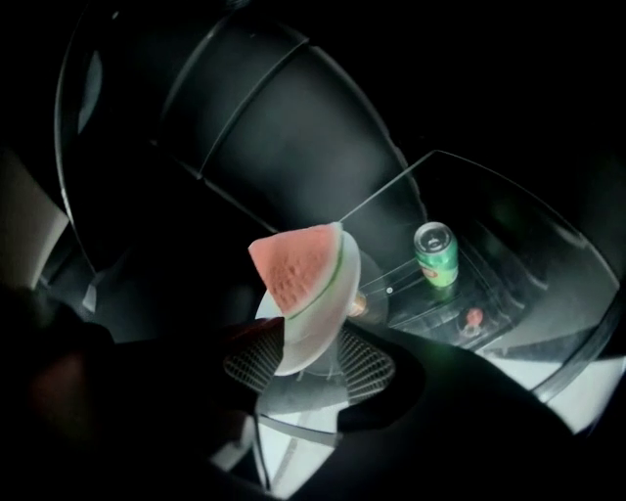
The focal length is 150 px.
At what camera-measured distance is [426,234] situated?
0.595ft

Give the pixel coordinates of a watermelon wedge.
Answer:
(298, 269)

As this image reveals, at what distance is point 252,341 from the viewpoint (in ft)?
0.21

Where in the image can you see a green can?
[437,253]

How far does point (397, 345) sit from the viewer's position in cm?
5.6

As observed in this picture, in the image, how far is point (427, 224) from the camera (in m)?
0.18

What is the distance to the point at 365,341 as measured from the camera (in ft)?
0.22

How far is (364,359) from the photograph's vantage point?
0.07 m

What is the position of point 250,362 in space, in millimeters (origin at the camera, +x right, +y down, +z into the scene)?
(-33, 60, 63)

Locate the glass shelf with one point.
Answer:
[489,210]

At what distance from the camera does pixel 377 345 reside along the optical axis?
62mm

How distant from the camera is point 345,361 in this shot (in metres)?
0.09

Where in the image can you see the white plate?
(323, 324)

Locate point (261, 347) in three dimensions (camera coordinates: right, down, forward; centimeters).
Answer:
(-2.9, 5.6, 7.3)
